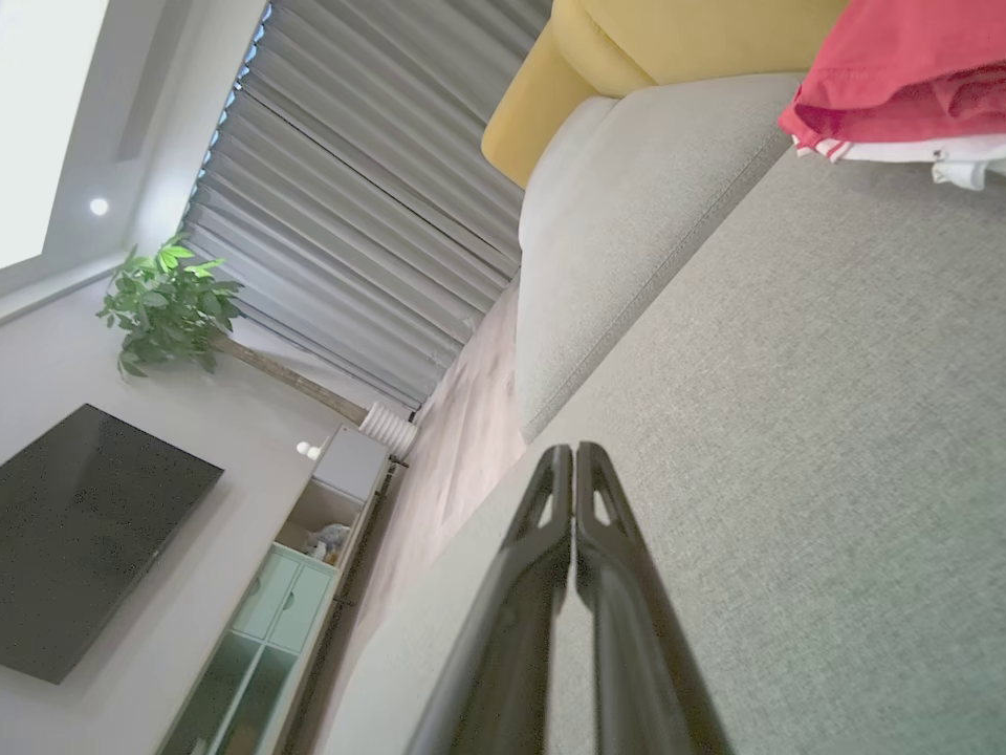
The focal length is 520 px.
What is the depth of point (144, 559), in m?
2.15
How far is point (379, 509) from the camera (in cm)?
329.3
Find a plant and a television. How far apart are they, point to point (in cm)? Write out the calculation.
Plant: at (165, 309), depth ≈ 281.4 cm
Television: at (44, 535), depth ≈ 196.6 cm
Gap in the image plane ≈ 108.2 cm
Depth gap = 281.4 - 196.6 = 84.8 cm
Total distance = sqrt(gap in the image plane^2 + depth gap^2) = sqrt(108.2^2 + 84.8^2) = 137.5 cm
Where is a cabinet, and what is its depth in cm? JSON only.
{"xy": [285, 620], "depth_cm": 210.2}
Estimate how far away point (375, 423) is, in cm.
341.9
